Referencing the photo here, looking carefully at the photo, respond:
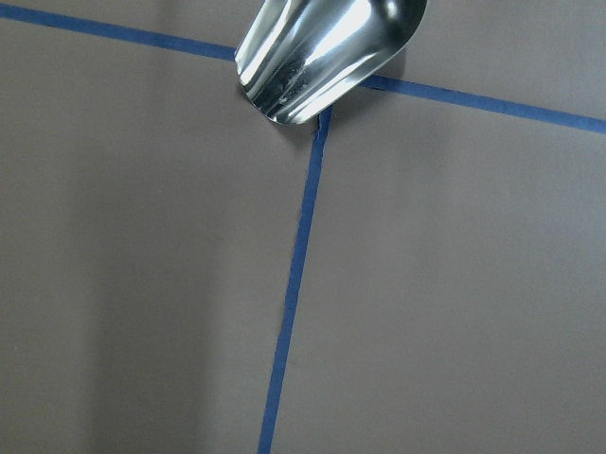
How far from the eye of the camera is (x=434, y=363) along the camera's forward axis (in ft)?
1.162

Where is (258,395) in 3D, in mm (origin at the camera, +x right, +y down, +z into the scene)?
(-36, 136, 349)

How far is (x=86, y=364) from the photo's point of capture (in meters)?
0.341

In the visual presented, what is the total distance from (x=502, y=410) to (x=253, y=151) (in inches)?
11.49

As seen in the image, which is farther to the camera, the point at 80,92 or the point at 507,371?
the point at 507,371

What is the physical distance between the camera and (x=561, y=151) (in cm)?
34.7

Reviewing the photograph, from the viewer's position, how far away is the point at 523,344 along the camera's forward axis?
35.7 cm

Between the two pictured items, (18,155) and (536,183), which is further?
(536,183)

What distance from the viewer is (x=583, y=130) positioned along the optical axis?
34.6 cm

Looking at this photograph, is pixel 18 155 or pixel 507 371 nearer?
pixel 18 155

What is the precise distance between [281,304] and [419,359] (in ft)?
0.396

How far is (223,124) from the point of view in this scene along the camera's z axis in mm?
332

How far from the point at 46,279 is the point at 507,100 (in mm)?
382

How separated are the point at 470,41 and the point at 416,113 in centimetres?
6.9

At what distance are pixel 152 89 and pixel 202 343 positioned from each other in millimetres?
199

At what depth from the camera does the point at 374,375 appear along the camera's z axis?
352 mm

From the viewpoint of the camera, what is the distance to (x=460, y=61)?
33.8 cm

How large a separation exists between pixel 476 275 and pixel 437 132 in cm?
11.8

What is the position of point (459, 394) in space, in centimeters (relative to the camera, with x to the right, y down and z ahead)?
(12.7, 13.8, 35.7)

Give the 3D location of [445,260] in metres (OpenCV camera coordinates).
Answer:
(0.112, 0.028, 0.349)

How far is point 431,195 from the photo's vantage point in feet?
1.129
